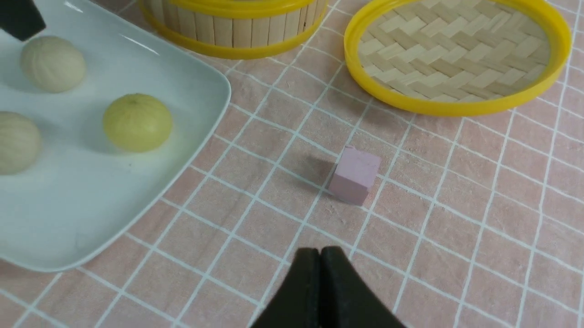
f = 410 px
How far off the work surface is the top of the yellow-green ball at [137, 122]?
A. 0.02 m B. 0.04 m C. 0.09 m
B

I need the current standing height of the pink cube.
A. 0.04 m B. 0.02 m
A

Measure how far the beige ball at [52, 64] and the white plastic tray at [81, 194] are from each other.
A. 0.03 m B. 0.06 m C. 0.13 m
C

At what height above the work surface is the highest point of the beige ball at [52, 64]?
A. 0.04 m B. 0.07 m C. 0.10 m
A

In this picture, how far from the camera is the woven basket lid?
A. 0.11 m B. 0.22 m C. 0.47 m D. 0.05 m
C

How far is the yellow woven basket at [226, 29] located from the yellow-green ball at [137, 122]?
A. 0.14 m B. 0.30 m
A

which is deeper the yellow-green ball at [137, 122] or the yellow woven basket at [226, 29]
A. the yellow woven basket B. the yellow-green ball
A

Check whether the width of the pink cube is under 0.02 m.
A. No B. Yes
A

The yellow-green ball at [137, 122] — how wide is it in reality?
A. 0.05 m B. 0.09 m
A

